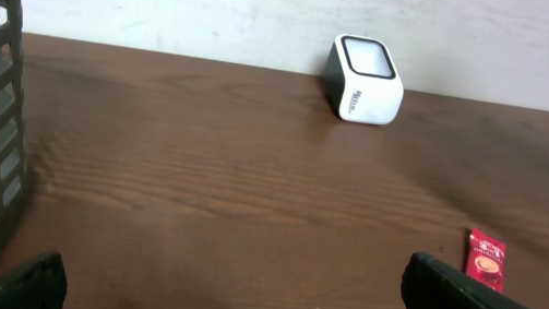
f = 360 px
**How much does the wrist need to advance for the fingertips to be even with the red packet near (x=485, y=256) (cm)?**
18.1 cm

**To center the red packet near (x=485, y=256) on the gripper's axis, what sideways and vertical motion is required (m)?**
0.239 m right, 0.166 m down

